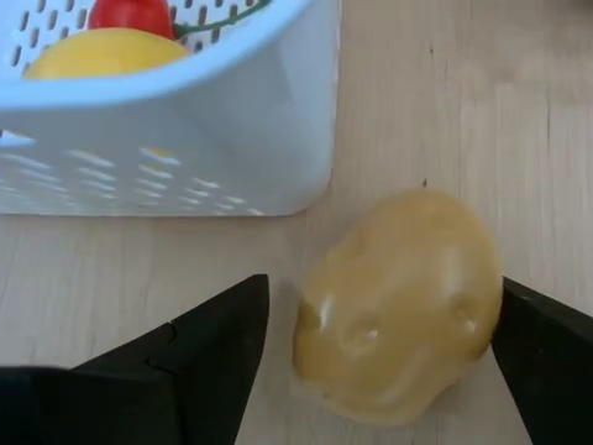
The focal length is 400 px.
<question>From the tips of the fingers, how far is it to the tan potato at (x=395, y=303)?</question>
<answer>The fingertips are 2.6 cm from the tan potato at (x=395, y=303).</answer>
